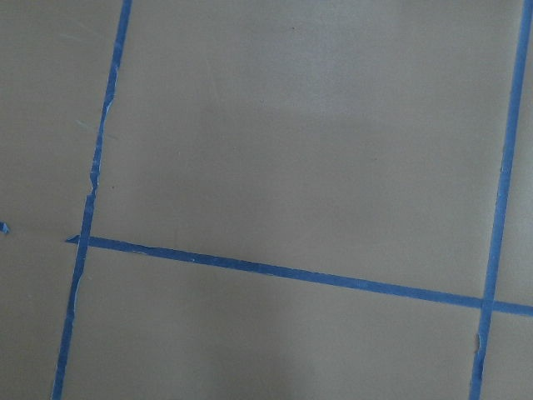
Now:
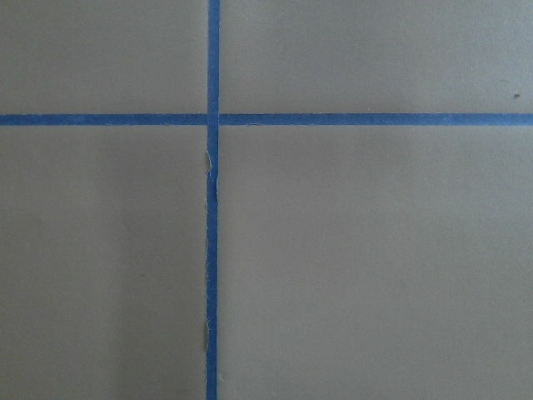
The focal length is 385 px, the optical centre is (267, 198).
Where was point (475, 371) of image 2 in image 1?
out of view
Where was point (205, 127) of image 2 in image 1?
[479, 310]
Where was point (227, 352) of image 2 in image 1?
out of view
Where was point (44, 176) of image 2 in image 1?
[322, 330]
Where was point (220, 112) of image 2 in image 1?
[495, 299]
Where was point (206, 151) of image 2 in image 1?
[477, 332]
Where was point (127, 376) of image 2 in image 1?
out of view
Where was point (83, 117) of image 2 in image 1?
[367, 283]
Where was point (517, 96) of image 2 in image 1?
out of view
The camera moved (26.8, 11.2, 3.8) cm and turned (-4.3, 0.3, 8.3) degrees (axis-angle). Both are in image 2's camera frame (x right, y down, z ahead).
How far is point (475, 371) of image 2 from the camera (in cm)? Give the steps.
In image 1: out of view, so can't triangulate
Depth by eye ≈ 33.5 cm
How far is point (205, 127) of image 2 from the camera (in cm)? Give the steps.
In image 1: (479, 310)
Lens distortion: small
With the camera's turn undone = (479, 310) rotated by (4.3, -0.3, -8.3) degrees = (485, 248)
Parallax in x = 485 − 205 = 280 px
Pixels from centre = 485 − 267 = 218 px
Depth = (focal length × move right − pixels from centre × move ahead) ÷ parallax = (385 × 26.8 − 218 × 3.8) ÷ 280 = (10318 − 828.4) ÷ 280 = 9489.6 ÷ 280 = 33.9 cm
